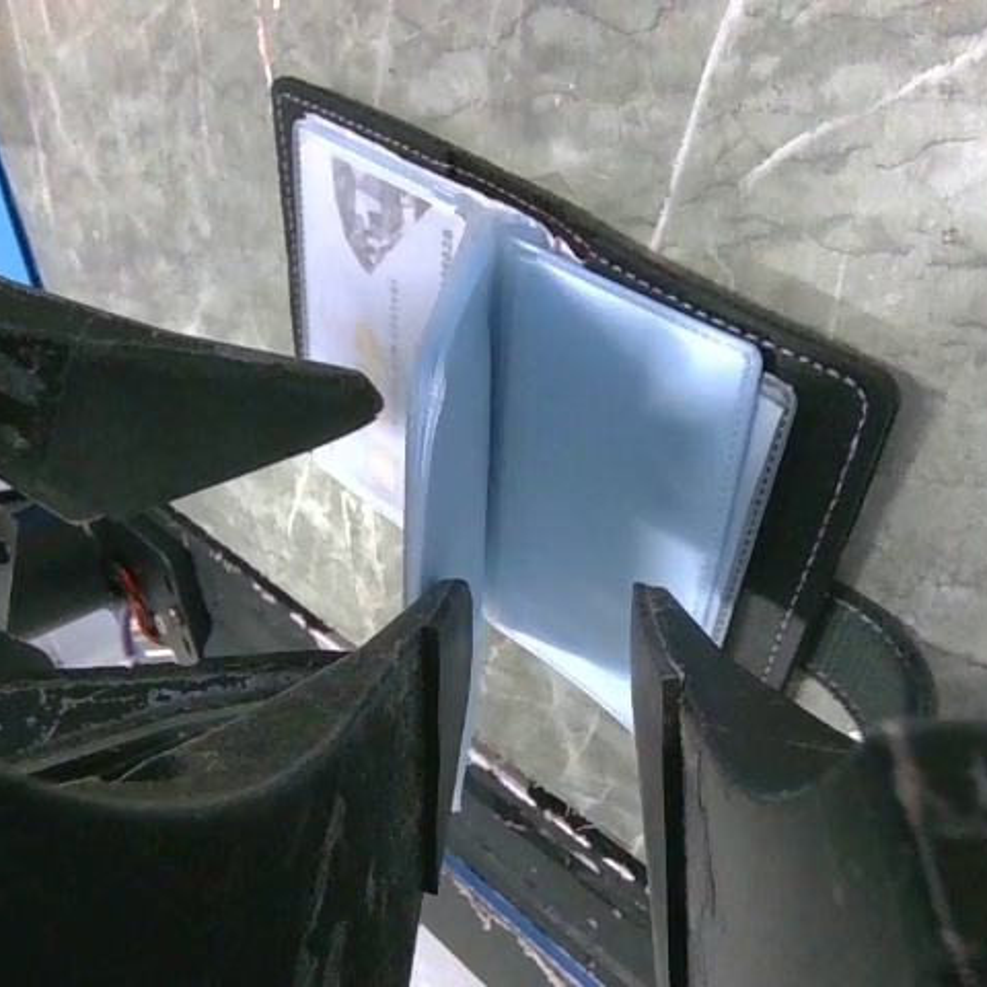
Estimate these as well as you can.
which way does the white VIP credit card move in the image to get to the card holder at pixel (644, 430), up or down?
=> down
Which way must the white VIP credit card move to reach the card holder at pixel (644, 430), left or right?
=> right
